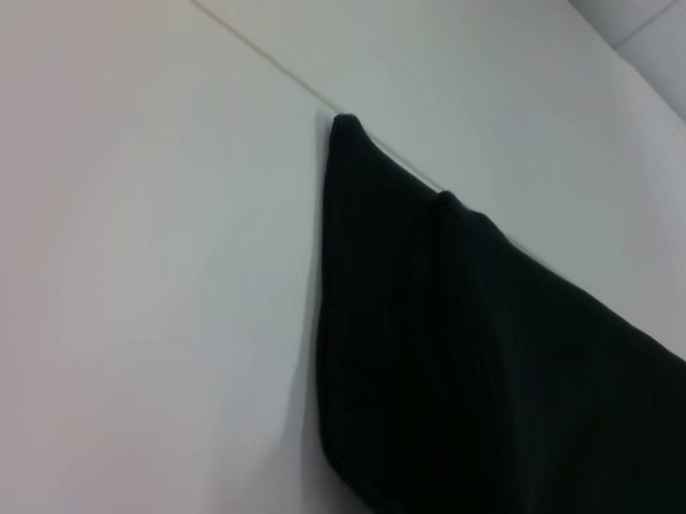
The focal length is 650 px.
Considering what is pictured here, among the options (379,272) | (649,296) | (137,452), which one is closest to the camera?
(137,452)

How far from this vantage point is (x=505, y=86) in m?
0.518

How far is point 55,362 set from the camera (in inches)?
6.58

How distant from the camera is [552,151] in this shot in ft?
1.696

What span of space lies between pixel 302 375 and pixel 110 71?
129mm

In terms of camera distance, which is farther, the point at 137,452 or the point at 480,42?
the point at 480,42

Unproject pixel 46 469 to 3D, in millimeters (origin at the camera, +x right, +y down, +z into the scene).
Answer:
(-67, 49, 153)

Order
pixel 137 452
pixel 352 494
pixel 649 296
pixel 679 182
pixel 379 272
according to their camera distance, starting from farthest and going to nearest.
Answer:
pixel 679 182
pixel 649 296
pixel 379 272
pixel 352 494
pixel 137 452

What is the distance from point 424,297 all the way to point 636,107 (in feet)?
2.197

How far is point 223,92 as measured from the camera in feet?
0.900

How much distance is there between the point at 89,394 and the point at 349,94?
225 mm

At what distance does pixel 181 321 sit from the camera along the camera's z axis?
0.658ft

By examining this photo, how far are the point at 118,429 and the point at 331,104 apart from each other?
0.677ft

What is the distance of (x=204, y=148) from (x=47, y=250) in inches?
3.20

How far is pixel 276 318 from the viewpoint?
229 mm

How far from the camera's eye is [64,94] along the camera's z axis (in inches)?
8.56

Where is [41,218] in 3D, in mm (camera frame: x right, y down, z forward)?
(-84, -12, 189)

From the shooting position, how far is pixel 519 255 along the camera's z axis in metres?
0.371

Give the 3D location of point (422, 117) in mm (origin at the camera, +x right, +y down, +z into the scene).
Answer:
(52, -85, 388)

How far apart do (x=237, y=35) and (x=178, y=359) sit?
0.565 ft

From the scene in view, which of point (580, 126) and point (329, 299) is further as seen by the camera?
point (580, 126)

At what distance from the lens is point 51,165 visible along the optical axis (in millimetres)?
200

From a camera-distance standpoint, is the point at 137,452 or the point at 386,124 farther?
the point at 386,124
